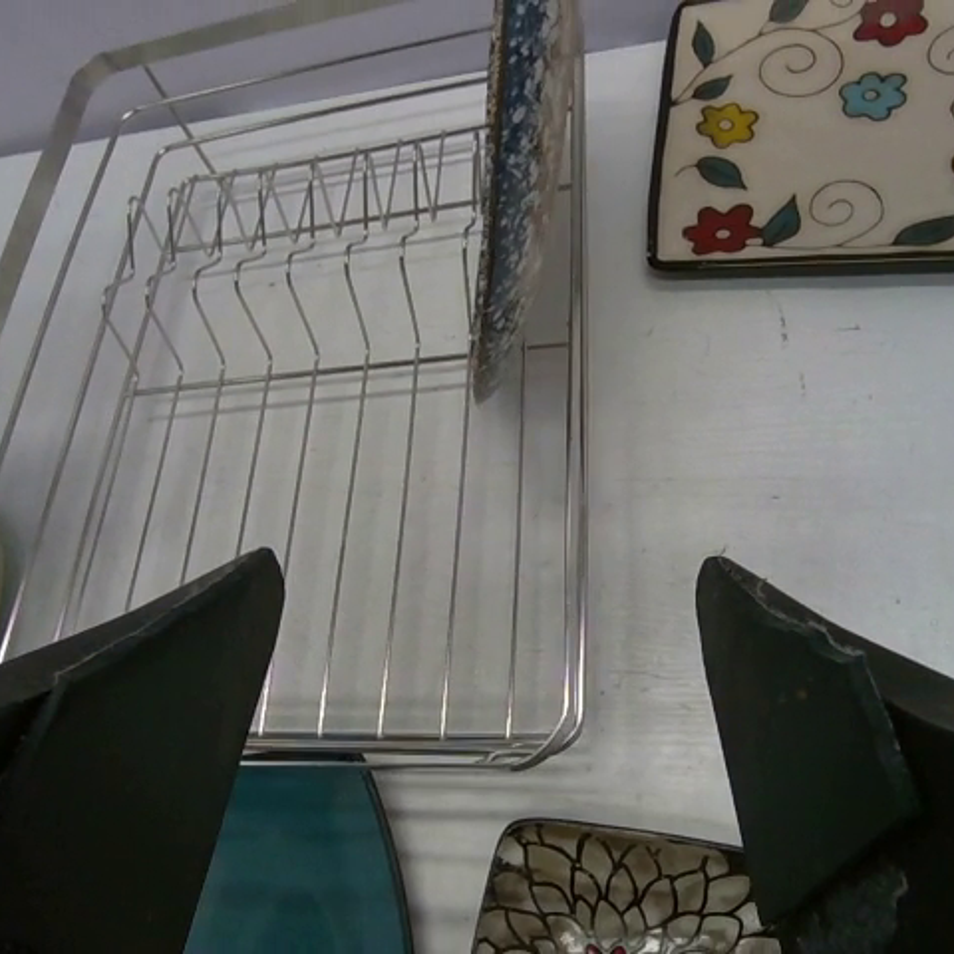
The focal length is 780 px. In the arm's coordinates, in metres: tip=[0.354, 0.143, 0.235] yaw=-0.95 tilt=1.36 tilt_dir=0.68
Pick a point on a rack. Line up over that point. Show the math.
Rack: at (255, 386)
Spot straight below the gripper: (641, 744)
Error right in the picture ≈ -0.219 m
Error up in the picture ≈ 0.216 m
Picture right, in the arm's axes = (cos(yaw), sin(yaw)) = (cos(-0.95), sin(-0.95)) = (0.582, -0.813)
Picture up, in the arm's axes = (-sin(yaw), cos(yaw)) = (0.813, 0.582)
Move = error right * picture right + error up * picture up = -0.219 * (0.582, -0.813) + 0.216 * (0.813, 0.582) = (0.048, 0.304) m
Target = tip + move = (0.354, 0.143) + (0.048, 0.304) = (0.402, 0.447) m
Distance to move = sqrt(0.048^2 + 0.304^2) = 0.308 m
Lined up already (within 0.02 m)? 0.308 >= 0.02, so no
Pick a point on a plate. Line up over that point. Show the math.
Plate: at (851, 134)
Spot straight below the gripper: (641, 744)
Error right in the picture ≈ 0.140 m
Error up in the picture ≈ 0.315 m
Picture right, in the arm's axes = (cos(yaw), sin(yaw)) = (cos(-0.95), sin(-0.95)) = (0.582, -0.813)
Picture up, in the arm's axes = (-sin(yaw), cos(yaw)) = (0.813, 0.582)
Move = error right * picture right + error up * picture up = 0.140 * (0.582, -0.813) + 0.315 * (0.813, 0.582) = (0.338, 0.070) m
Target = tip + move = (0.354, 0.143) + (0.338, 0.070) = (0.692, 0.213) m
Distance to move = sqrt(0.338^2 + 0.070^2) = 0.345 m
Lined up already (within 0.02 m)? 0.345 >= 0.02, so no
